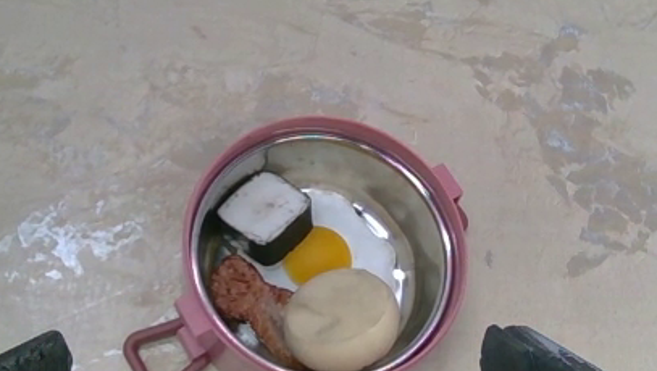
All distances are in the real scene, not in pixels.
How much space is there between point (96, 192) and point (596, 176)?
0.328m

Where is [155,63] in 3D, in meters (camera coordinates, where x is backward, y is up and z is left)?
(-0.449, 0.078, 0.111)

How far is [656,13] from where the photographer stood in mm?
560

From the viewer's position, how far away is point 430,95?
1.576 ft

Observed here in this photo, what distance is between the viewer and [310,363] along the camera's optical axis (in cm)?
32.8

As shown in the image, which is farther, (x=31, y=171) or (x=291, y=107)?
(x=291, y=107)

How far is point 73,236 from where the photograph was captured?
0.389 m

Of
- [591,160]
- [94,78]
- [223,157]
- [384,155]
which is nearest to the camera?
[223,157]

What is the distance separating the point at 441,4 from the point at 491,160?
0.428 feet

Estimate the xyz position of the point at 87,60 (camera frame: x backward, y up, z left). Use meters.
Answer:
(-0.440, 0.078, 0.152)

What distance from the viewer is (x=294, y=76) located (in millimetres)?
465

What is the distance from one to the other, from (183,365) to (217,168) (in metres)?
0.109

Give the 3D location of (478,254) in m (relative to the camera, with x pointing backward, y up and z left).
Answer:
(-0.434, -0.043, -0.094)

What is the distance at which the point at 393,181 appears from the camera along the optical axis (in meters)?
0.394

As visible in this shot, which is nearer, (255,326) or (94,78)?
(255,326)

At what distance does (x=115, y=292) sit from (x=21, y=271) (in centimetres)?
5.1

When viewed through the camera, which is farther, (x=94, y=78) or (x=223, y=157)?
(x=94, y=78)

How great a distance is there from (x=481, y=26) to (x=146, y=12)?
0.239m

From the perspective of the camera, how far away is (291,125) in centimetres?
37.1

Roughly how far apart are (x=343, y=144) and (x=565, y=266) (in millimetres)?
171

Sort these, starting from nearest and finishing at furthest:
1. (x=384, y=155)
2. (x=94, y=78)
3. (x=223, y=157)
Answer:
(x=223, y=157), (x=384, y=155), (x=94, y=78)

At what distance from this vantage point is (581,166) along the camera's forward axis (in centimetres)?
47.9

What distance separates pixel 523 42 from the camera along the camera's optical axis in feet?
1.701
